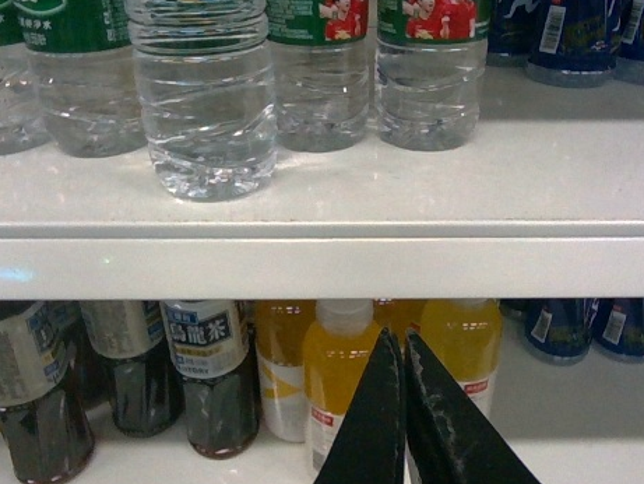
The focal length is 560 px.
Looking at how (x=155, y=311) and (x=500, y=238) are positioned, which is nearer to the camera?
(x=500, y=238)

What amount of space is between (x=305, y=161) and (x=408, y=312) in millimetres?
179

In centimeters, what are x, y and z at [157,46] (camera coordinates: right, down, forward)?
(-7.2, -8.6, 24.4)

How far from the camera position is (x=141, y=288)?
0.871ft

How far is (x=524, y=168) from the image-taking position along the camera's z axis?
0.309 meters

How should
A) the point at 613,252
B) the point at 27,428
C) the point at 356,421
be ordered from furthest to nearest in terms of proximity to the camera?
the point at 27,428, the point at 613,252, the point at 356,421

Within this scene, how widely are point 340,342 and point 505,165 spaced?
16.6 cm

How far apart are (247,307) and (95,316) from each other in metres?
0.118

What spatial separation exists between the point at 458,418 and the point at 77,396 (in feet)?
1.540

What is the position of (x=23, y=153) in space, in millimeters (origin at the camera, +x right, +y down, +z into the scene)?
(-179, -54, 339)

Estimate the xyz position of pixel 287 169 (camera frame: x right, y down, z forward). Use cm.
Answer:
(-1.9, -4.0, 31.2)

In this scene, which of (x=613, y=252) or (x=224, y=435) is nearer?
(x=613, y=252)

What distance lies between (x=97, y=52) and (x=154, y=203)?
9.1 centimetres

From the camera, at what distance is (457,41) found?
29.0 centimetres

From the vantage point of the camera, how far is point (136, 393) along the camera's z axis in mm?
493

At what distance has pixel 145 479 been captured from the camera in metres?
0.488

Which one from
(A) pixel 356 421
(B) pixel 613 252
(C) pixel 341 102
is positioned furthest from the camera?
(C) pixel 341 102

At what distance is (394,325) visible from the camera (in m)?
0.446

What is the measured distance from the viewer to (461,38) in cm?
29.0

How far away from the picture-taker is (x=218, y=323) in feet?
1.389

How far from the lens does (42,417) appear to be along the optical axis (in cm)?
44.5

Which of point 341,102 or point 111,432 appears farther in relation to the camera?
point 111,432

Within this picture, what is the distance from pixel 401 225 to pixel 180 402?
14.28 inches
